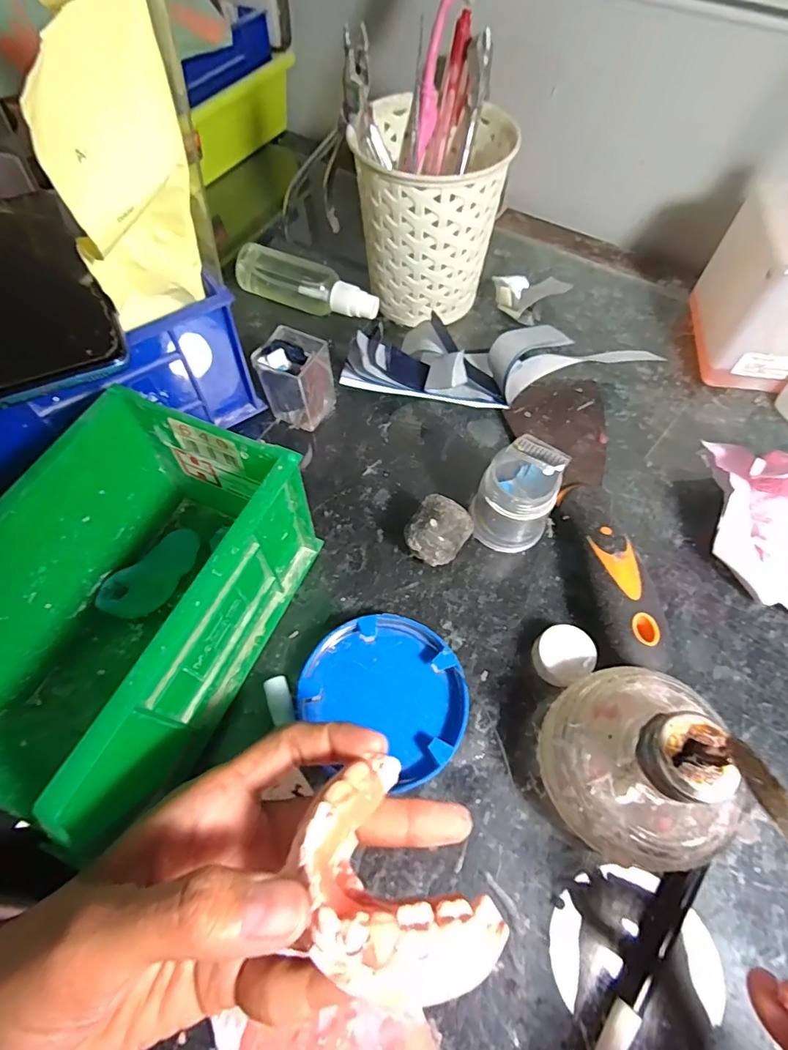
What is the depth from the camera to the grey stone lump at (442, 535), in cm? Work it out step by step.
Opposite edges: (458, 503), (418, 560)
Real size parallel to the image plane ≈ 3.8 cm
Size in pixels = sqrt((458 - 418)^2 + (560 - 503)^2) = 70 px
Focal length ≈ 500 px
Depth = focal length * real size / size in pixels = 500 * 3.8 / 70 = 27.1 cm
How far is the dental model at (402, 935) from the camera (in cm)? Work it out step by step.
Opposite edges: (324, 787), (465, 995)
Real size parallel to the image plane ≈ 7.5 cm
Size in pixels = sqrt((465 - 324)^2 + (995 - 787)^2) = 251 px
Depth = focal length * real size / size in pixels = 500 * 7.5 / 251 = 14.9 cm
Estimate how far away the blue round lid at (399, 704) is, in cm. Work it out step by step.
Opposite edges: (321, 640), (457, 750)
Real size parallel to the image plane ≈ 8.6 cm
Size in pixels = sqrt((457 - 321)^2 + (750 - 640)^2) = 175 px
Depth = focal length * real size / size in pixels = 500 * 8.6 / 175 = 24.6 cm
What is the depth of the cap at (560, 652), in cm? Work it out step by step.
Opposite edges: (531, 655), (597, 655)
Real size parallel to the image plane ≈ 3.4 cm
Size in pixels = 597 - 531 = 66 px
Depth = focal length * real size / size in pixels = 500 * 3.4 / 66 = 25.8 cm
